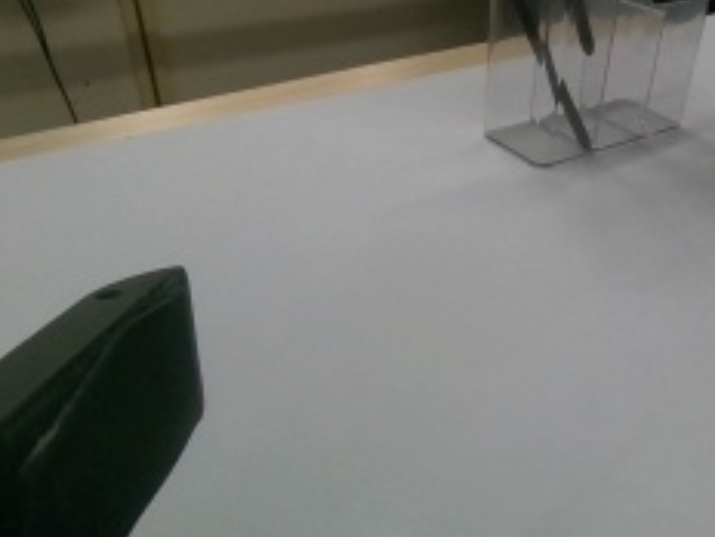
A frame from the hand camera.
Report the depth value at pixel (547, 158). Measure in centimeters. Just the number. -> 37.4
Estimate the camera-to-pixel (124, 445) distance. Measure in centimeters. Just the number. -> 7.6
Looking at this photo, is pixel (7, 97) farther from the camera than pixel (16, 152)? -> yes
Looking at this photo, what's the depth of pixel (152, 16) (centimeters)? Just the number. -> 143.1
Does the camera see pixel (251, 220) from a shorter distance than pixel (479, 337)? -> no
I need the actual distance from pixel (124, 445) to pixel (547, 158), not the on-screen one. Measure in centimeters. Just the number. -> 33.7
